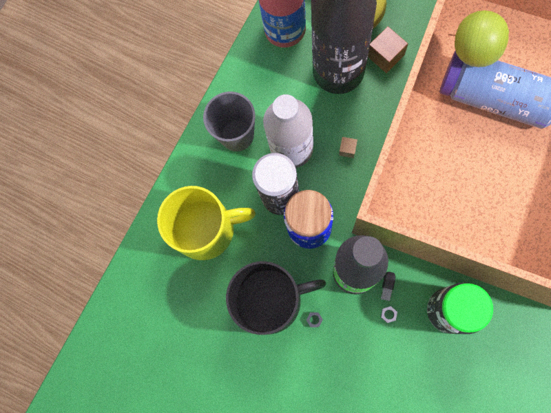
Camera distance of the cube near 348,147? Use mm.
850 millimeters
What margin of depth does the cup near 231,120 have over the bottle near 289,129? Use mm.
142 millimeters
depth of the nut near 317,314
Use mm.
819 millimeters
